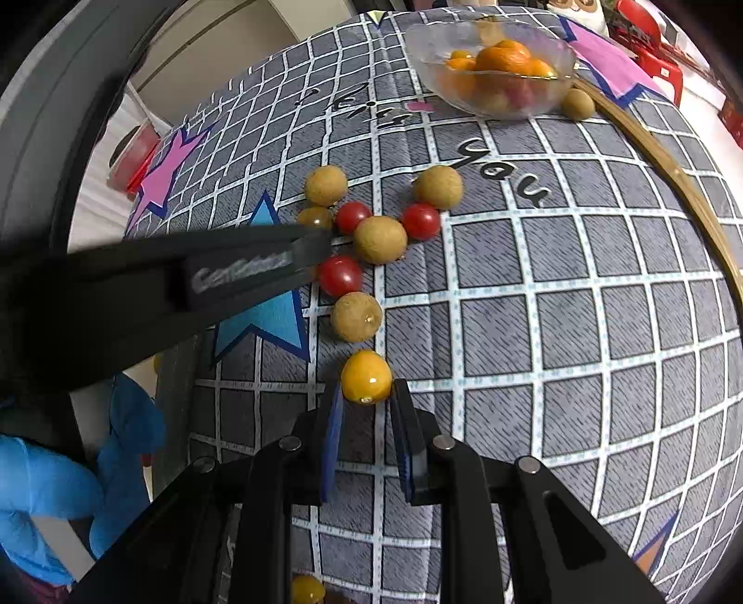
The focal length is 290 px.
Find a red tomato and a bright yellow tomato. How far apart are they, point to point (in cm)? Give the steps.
Red tomato: at (339, 276), depth ≈ 13.2 cm
Bright yellow tomato: at (366, 376), depth ≈ 11.3 cm
Gap in the image plane ≈ 4.4 cm
Depth gap = 13.2 - 11.3 = 1.9 cm
Total distance = sqrt(gap in the image plane^2 + depth gap^2) = sqrt(4.4^2 + 1.9^2) = 4.8 cm
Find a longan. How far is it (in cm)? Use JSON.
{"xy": [356, 317], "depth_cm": 12.4}
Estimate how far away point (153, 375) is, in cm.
18.8
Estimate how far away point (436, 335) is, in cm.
12.3
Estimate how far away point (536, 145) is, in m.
0.122
